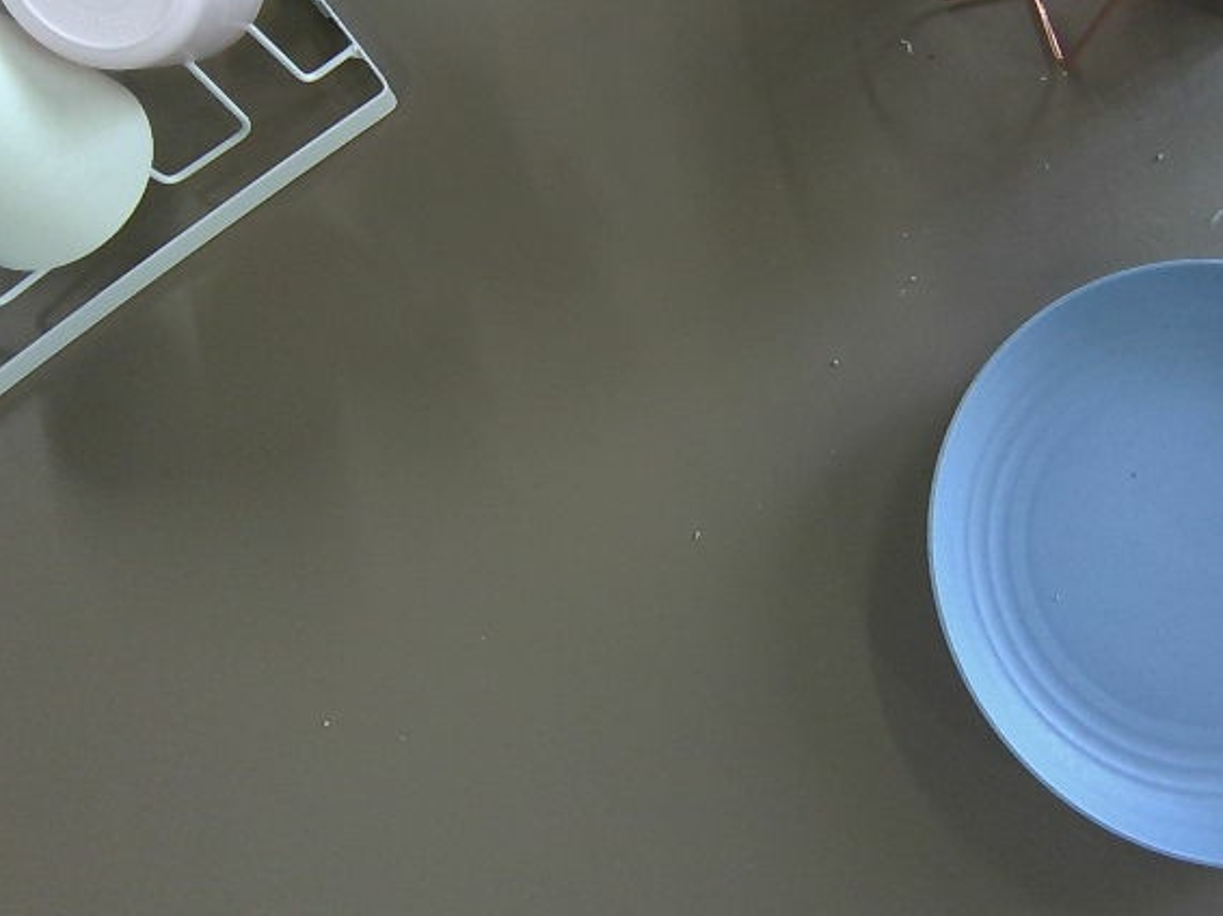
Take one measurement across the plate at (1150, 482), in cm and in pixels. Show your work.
True size ≈ 21.6 cm
Edges: (1146, 266), (1146, 845)
Size in the image = 845 - 266 = 579 px
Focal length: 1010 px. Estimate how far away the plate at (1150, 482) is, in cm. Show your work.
Distance = focal length × true size / size in the image = 1010 × 21.6 / 579 = 37.7 cm
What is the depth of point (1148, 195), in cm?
42.8
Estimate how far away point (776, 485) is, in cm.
40.8
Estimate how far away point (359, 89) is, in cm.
44.0
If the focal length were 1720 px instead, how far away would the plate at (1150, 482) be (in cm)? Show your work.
Distance = focal length × true size / size in the image = 1720 × 21.6 / 579 = 64.2 cm
